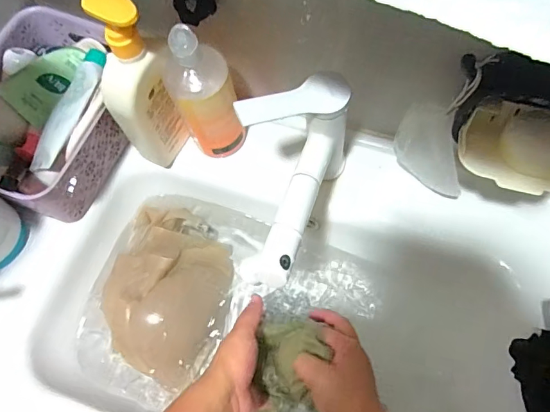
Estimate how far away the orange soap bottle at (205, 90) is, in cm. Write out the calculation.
Opposite edges: (178, 24), (224, 157)
True size ≈ 15.9 cm
Size in the image = √((224 - 178)² + (157 - 24)²) = 141 px
Focal length ≈ 450 px
Depth = focal length × true size / size in the image = 450 × 15.9 / 141 = 50.7 cm
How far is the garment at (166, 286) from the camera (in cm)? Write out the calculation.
Opposite edges: (202, 219), (129, 365)
True size ≈ 20.8 cm
Size in the image = √((202 - 129)² + (365 - 219)²) = 163 px
Depth = focal length × true size / size in the image = 450 × 20.8 / 163 = 57.4 cm
